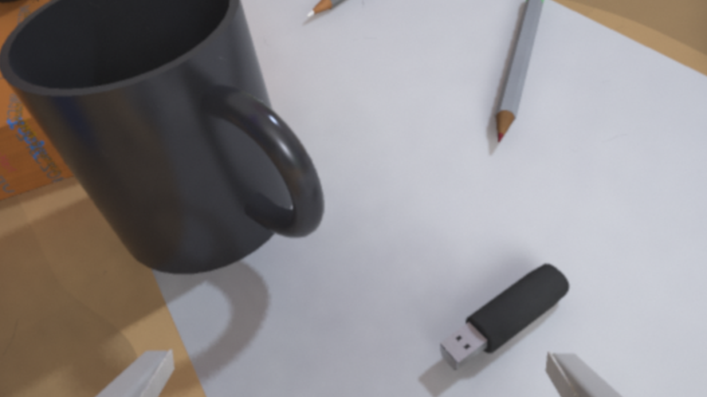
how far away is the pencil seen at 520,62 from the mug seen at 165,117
16.9cm
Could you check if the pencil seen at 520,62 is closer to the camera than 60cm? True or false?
true
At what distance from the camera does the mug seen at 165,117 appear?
15.4cm
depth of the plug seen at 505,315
16.3cm
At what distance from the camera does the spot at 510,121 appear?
23.1cm
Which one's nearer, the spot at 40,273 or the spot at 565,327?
the spot at 565,327
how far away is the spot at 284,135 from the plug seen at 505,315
8.5cm
